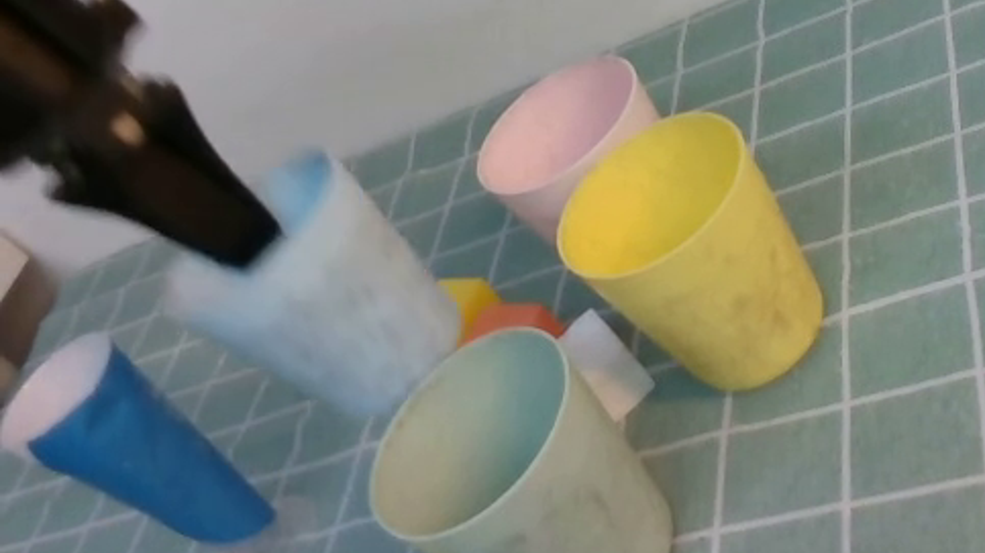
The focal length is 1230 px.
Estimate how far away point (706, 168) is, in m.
0.48
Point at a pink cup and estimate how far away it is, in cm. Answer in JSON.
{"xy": [567, 119], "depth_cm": 56.8}
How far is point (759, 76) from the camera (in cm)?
63.4
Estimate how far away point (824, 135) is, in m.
0.57
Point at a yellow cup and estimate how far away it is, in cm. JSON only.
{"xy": [718, 276], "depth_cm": 43.2}
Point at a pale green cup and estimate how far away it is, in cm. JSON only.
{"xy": [559, 537], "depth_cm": 40.8}
